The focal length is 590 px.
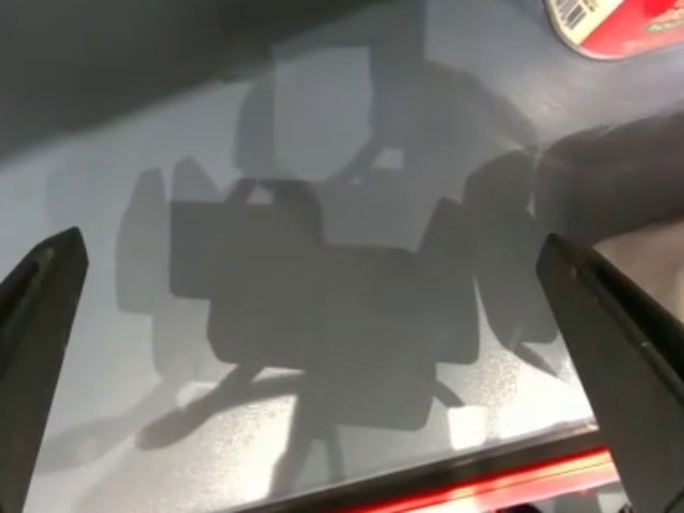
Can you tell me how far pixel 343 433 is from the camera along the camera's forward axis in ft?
0.581

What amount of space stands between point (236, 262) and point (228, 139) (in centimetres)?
3.9

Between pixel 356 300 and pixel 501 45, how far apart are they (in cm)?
8.6

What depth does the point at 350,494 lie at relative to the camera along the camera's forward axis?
177mm

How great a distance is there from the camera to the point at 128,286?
183 mm

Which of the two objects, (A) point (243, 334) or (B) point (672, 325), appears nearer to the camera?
(B) point (672, 325)

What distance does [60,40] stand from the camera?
0.187 metres

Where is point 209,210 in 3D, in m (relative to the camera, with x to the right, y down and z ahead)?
(-0.042, -0.014, 0.183)

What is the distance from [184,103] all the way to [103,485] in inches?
4.90

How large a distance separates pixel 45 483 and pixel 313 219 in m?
0.121

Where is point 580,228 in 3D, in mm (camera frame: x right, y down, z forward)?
(67, -8, 177)

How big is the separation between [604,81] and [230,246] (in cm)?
11.8

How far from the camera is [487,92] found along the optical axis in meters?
0.181

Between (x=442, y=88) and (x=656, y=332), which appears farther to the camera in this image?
(x=442, y=88)

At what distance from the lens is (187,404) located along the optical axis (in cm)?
18.0

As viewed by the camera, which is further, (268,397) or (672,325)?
(268,397)

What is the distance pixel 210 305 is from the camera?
181 millimetres

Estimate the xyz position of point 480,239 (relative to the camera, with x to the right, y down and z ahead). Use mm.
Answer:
(40, -5, 179)

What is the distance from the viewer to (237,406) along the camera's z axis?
0.587ft

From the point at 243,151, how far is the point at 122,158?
40 millimetres

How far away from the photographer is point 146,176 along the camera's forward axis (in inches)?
7.26
